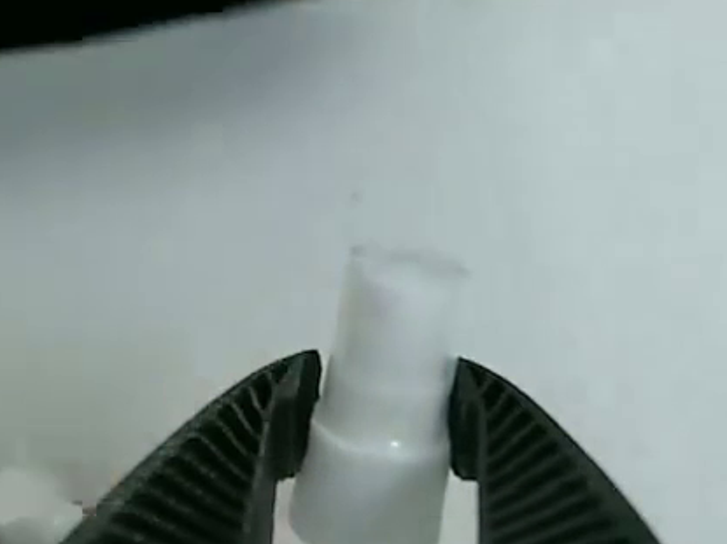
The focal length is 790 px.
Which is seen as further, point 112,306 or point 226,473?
point 112,306

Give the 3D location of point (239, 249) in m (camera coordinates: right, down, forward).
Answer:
(-0.058, -0.011, 0.374)

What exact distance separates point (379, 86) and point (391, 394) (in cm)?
29.5

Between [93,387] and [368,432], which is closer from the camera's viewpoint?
[368,432]

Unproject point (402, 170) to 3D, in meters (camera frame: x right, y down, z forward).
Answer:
(0.019, -0.049, 0.381)

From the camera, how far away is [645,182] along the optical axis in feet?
1.19

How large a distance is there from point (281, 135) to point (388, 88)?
59 millimetres

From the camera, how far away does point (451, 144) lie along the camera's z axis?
38.4 cm

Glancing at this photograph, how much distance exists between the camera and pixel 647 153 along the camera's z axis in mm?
369

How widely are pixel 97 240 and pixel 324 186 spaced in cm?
11.1

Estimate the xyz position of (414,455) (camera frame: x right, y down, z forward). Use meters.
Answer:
(0.009, 0.031, 0.133)

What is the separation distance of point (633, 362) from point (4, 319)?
282mm

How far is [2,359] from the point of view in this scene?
1.191ft

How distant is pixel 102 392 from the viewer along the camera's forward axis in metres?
0.35

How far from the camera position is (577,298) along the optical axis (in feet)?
1.12

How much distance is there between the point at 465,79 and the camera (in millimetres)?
399

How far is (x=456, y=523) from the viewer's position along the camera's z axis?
1.015 feet

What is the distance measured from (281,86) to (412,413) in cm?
30.7

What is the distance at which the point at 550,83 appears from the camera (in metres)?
0.39

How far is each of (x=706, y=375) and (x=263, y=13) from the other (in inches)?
11.43

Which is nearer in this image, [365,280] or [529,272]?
[365,280]
